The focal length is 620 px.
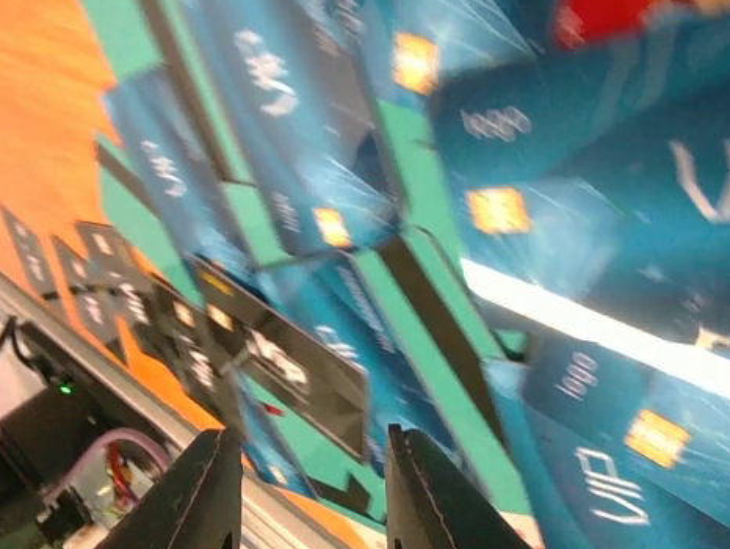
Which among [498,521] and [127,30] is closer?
[498,521]

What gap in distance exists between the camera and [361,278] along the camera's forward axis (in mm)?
167

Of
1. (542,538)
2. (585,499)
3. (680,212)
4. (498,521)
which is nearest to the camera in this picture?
(498,521)

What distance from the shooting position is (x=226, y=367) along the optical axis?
26.9cm

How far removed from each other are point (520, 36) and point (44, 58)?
20.2cm

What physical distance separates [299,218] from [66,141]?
0.148m

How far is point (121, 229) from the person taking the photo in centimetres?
26.8

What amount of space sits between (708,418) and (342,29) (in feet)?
0.336

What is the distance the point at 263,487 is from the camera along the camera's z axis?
331 millimetres

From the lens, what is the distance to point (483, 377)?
15.4cm

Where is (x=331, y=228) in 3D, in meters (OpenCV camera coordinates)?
(-0.009, -0.013, 0.165)

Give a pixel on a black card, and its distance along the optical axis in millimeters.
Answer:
(290, 364), 223 millimeters

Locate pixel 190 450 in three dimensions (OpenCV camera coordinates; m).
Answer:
(-0.024, 0.024, 0.083)

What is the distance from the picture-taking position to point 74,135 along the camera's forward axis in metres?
0.248

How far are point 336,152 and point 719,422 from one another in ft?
0.313

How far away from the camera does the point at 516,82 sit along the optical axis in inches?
4.30

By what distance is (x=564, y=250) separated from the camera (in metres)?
0.118

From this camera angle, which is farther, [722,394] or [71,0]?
[71,0]
